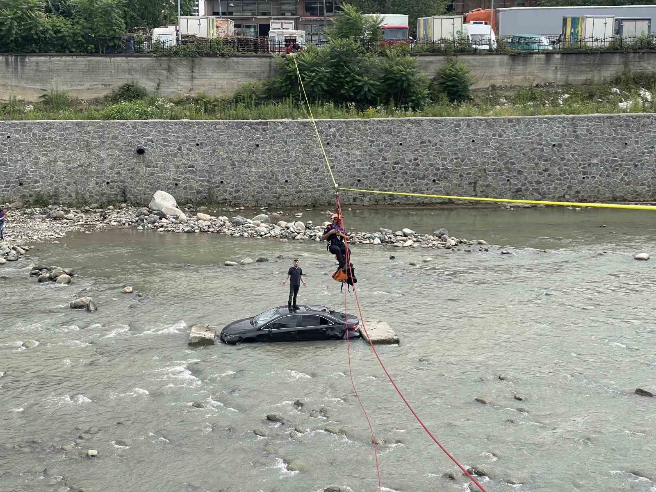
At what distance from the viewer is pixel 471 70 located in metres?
38.4

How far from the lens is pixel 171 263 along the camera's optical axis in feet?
78.9

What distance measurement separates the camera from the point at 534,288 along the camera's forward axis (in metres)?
21.4

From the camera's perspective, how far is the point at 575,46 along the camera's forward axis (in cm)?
3903

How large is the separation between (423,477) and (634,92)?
30.6 meters

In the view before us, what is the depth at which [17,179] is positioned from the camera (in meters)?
30.5

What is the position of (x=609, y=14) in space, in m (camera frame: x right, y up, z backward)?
(16.56, 13.61, -43.25)

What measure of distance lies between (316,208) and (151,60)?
12851 mm

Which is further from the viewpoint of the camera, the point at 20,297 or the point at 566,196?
the point at 566,196

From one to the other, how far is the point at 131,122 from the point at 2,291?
38.8 ft

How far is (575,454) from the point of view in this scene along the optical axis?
41.5 ft

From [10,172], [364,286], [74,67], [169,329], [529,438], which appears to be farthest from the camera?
[74,67]

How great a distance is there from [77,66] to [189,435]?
93.1ft

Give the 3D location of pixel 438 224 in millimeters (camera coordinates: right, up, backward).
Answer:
(4350, 867, -29016)

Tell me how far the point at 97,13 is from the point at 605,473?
35.6 metres

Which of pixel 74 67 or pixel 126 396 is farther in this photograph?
pixel 74 67

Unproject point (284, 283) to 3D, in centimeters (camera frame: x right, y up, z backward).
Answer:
(-111, -95, -1886)

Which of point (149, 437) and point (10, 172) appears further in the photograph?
point (10, 172)

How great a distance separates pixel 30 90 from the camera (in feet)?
119

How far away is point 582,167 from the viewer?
32094 millimetres

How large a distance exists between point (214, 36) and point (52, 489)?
32358mm

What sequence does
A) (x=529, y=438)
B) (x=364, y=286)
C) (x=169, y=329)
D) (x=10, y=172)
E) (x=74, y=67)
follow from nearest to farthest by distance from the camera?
1. (x=529, y=438)
2. (x=169, y=329)
3. (x=364, y=286)
4. (x=10, y=172)
5. (x=74, y=67)

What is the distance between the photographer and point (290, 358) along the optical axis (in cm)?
1666
